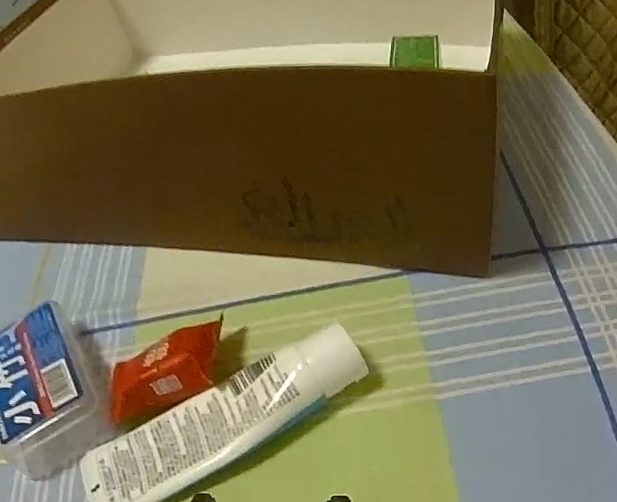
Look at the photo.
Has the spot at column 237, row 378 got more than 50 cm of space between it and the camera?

No

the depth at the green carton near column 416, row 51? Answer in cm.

~34.9 cm

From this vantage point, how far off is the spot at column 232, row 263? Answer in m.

~0.335 m

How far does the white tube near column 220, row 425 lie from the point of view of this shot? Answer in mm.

~247 mm

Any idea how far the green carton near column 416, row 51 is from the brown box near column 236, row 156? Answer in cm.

~14.3 cm

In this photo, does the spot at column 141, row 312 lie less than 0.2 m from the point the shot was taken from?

No

